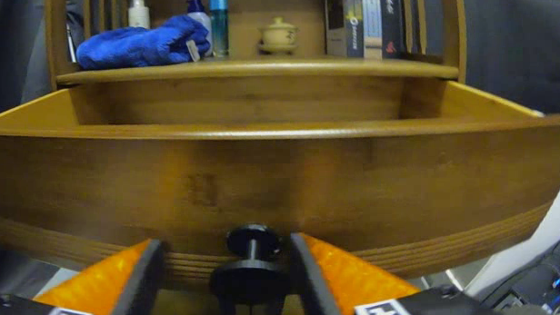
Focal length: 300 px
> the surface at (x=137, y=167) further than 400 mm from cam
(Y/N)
N.
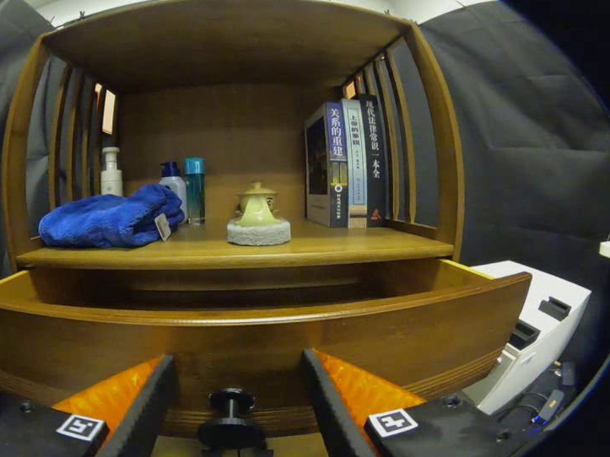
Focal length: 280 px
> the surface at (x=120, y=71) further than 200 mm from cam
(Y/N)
Y.
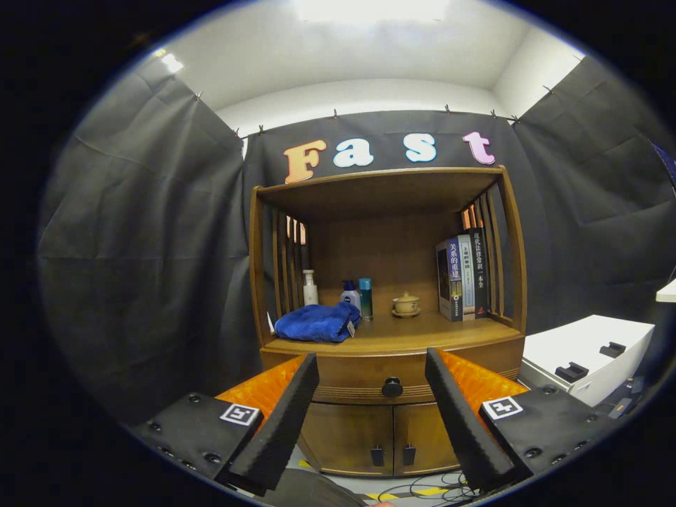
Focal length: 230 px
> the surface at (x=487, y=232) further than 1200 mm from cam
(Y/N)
N.
